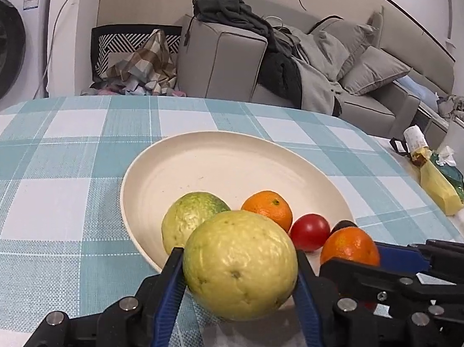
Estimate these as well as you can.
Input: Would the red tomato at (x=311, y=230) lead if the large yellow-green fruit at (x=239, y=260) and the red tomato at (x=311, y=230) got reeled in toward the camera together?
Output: no
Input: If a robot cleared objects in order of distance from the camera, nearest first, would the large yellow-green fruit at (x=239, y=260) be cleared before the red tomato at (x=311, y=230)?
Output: yes
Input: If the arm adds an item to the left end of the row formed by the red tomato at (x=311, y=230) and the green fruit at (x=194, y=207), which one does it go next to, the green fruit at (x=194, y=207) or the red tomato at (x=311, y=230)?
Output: the green fruit
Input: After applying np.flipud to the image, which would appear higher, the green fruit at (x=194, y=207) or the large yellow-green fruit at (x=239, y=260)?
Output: the large yellow-green fruit
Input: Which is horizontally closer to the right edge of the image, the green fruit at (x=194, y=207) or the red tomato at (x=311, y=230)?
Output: the red tomato
